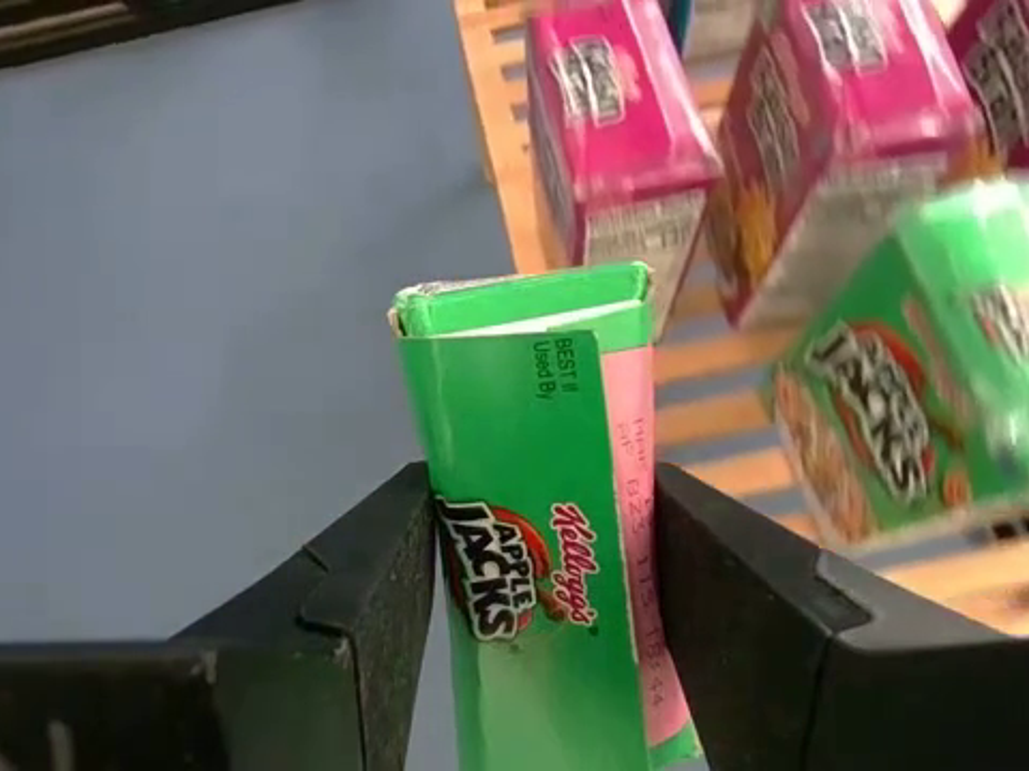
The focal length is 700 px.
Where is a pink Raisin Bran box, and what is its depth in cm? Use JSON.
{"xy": [629, 168], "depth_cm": 19.1}
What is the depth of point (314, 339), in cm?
51.3
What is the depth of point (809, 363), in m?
0.24
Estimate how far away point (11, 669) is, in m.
0.03
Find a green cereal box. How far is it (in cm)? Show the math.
Location: (972, 392)
Edges: (900, 214), (1016, 505)
Size in the image = sqrt((1016 - 900)^2 + (505 - 214)^2) = 313 px
True size: about 7.5 cm
Distance from the camera = focal length * true size / size in the image = 700 * 7.5 / 313 = 16.8 cm
